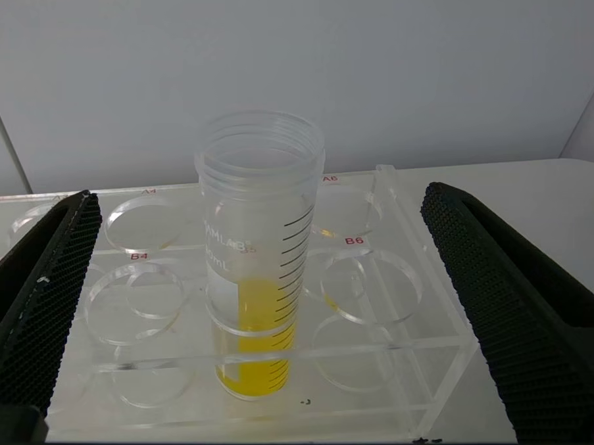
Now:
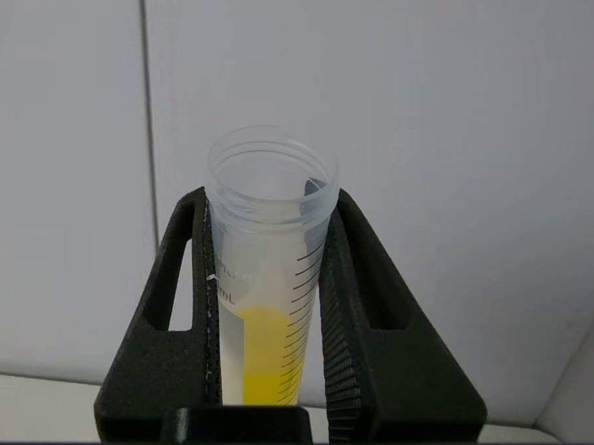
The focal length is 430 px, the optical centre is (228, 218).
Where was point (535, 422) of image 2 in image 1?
[561, 154]
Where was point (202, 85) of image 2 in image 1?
out of view
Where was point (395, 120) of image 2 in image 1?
out of view
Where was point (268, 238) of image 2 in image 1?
moved
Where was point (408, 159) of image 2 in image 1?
out of view
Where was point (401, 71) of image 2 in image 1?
out of view
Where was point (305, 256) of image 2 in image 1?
moved
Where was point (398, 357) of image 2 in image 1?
on the gripper
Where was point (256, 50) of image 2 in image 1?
out of view
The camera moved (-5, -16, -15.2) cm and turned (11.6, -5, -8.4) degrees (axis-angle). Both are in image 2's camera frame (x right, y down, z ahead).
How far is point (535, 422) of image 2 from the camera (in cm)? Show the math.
In image 1: (561, 154)
Lens distortion: small
Without the rotation = (561, 154) rotated by (-11.6, 5, 8.4) degrees = (626, 296)
Disparity in y = 296 - 422 = -126 px
Pixels from centre = 296 - 218 = 78 px
Depth = (focal length * move down - pixels from centre * move ahead) / disparity = (430 * (-16) - 78 * (-15.2)) / (-126) = (-6880 - (-1185.6)) / (-126) = -5694.4 / (-126) = 45.2 cm
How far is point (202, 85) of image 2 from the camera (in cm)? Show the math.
In image 1: out of view, so can't triangulate
Depth: about 31.4 cm
